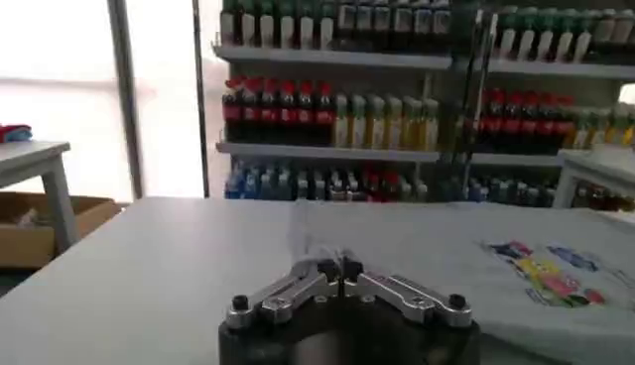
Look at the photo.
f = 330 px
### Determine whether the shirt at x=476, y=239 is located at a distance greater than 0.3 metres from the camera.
yes

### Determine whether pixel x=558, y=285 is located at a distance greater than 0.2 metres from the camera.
yes

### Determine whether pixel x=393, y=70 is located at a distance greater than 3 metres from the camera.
no

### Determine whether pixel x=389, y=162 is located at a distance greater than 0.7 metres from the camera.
yes

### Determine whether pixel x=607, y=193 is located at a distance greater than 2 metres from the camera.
no

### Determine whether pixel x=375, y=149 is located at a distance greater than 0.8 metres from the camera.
yes

